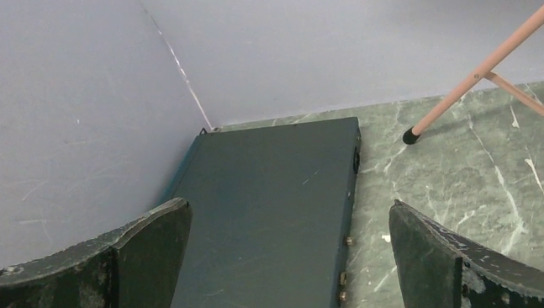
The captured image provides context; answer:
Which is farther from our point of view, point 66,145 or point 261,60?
point 261,60

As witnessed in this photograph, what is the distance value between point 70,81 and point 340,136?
0.360 metres

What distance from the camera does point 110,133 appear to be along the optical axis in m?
0.524

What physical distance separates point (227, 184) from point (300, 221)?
14.3 centimetres

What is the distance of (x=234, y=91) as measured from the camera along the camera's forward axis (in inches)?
27.36

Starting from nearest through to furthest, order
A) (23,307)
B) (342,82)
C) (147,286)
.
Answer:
(23,307)
(147,286)
(342,82)

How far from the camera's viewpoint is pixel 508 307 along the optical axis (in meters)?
0.059

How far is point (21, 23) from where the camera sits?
1.414ft

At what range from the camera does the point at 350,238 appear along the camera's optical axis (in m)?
0.422

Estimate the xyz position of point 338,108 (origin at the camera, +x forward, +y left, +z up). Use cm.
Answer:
(65.0, -12.1, 8.3)

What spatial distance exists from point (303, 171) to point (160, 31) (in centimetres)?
36.3

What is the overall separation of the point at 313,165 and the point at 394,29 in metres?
0.244

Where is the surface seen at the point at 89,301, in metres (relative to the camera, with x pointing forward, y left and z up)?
(0.082, 0.040, -0.032)

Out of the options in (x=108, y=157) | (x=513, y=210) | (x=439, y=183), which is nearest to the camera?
(x=513, y=210)

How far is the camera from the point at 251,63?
0.643m

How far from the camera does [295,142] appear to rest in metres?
0.550

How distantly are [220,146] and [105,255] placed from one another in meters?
0.524

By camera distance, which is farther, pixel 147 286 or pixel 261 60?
pixel 261 60

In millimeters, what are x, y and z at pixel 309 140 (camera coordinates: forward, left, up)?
(540, -57, 19)

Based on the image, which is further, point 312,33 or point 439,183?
point 312,33

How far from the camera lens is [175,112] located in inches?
26.04

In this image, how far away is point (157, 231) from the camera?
117mm

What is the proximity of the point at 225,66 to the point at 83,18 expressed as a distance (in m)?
0.229
